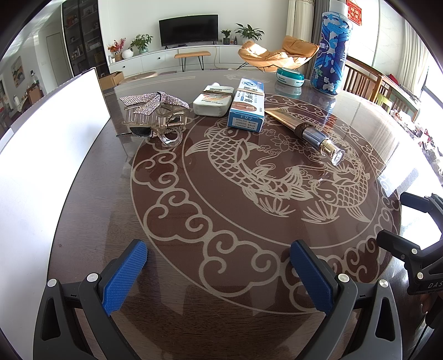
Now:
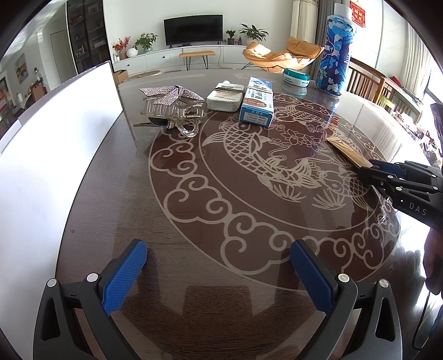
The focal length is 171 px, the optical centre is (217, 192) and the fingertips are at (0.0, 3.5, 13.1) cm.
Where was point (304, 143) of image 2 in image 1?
[296, 148]
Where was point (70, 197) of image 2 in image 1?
[58, 211]
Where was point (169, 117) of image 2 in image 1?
[152, 125]
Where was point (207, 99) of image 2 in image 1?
[193, 103]
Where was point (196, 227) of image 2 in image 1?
[175, 246]
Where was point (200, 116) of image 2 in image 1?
[183, 124]
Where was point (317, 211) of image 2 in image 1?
[306, 227]
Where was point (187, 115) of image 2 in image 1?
[169, 124]
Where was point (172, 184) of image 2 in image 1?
[153, 198]
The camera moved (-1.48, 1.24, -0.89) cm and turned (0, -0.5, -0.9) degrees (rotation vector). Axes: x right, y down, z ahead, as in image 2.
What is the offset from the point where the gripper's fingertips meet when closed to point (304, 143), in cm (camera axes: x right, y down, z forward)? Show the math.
Match in image 1: (296, 148)
Lens distortion: too large to triangulate
Depth by eye ≈ 19.1 cm
Right of the camera ≈ 11.1 cm
Down from the camera ≈ -6.3 cm
Offset = (right, down, depth) − fingertips = (11.1, -6.3, 19.1) − (0.0, 3.5, 13.1) = (11.1, -9.8, 6.0) cm
Between the fingers? no
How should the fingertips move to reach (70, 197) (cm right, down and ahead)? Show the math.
Match in image 1: (58, 211)
Lens distortion: too large to triangulate
Depth by eye ≈ 13.6 cm
Right of the camera ≈ -16.0 cm
Down from the camera ≈ 0.6 cm
Offset = (right, down, depth) − fingertips = (-16.0, 0.6, 13.6) − (0.0, 3.5, 13.1) = (-16.0, -2.9, 0.5) cm
Between the fingers? no
